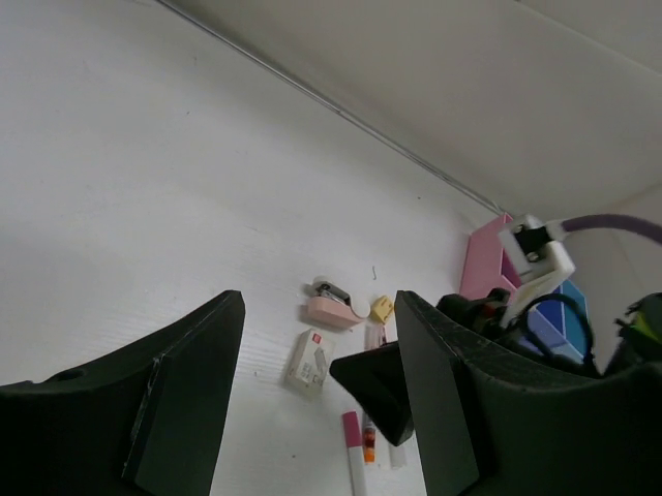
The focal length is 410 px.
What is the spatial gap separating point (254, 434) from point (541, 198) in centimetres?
77.0

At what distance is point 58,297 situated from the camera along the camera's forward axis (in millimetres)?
275

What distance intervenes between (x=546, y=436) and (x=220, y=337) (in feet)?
0.302

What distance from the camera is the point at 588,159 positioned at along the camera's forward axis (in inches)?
29.48

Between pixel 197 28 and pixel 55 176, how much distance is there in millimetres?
307

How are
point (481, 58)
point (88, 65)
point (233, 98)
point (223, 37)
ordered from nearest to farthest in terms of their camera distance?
point (88, 65), point (233, 98), point (223, 37), point (481, 58)

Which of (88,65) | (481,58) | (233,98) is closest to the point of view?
(88,65)

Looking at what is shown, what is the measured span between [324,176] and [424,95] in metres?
0.248

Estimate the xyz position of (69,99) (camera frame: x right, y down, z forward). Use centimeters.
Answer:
(-23.3, -13.6, 35.2)

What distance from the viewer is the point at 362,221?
1.737ft

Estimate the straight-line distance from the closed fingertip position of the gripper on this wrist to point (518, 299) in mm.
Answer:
151

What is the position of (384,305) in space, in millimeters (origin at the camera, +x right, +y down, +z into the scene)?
(57, 58, 460)

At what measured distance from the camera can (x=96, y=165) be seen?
33.8cm

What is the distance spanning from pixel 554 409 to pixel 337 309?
1.169 feet

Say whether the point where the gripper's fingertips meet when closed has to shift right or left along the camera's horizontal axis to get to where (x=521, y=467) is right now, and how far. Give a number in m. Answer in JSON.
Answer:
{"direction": "right", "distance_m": 0.032}

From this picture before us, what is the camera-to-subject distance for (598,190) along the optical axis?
2.689 ft

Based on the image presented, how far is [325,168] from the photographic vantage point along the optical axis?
534mm

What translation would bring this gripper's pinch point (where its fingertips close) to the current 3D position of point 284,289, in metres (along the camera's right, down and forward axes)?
(-0.042, 0.019, 0.250)

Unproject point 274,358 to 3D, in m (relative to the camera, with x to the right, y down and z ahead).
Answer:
(-0.052, 0.092, 0.357)

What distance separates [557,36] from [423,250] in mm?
350

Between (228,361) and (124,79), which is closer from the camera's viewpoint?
(228,361)

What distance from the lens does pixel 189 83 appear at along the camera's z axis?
45.5cm

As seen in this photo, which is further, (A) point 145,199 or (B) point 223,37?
(B) point 223,37

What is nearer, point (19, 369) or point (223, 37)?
point (19, 369)

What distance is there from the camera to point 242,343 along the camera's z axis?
1.131 feet

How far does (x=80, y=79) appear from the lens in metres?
0.368

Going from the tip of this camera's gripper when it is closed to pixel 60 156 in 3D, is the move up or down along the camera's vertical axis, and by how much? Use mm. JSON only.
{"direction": "up", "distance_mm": 95}
